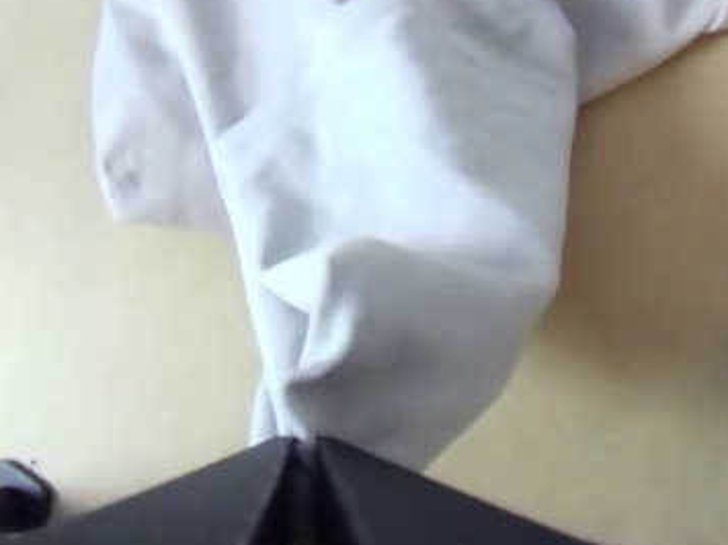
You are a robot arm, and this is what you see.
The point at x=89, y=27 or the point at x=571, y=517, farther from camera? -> the point at x=89, y=27
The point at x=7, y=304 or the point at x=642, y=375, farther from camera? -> the point at x=7, y=304
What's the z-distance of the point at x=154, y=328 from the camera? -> 34.4 centimeters
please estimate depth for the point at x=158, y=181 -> 30.4 centimeters
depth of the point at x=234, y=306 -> 33.3 centimeters
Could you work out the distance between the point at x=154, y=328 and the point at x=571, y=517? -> 21.8 centimeters
